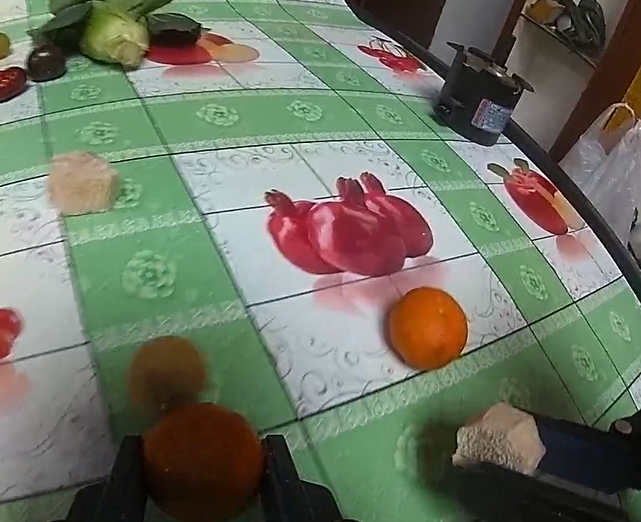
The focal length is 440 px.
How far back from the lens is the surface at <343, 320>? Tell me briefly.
Relative to the camera, the surface at <343, 320> sits at a depth of 172 millimeters.
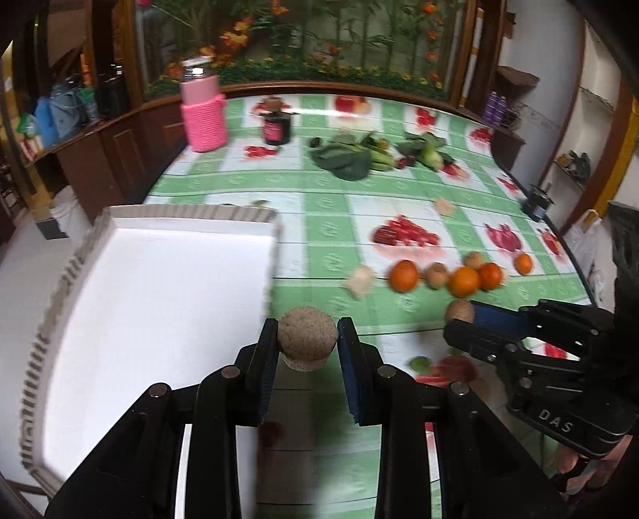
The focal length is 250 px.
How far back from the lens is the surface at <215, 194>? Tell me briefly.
Relative to the camera, the surface at <215, 194> sits at a depth of 319 millimeters.
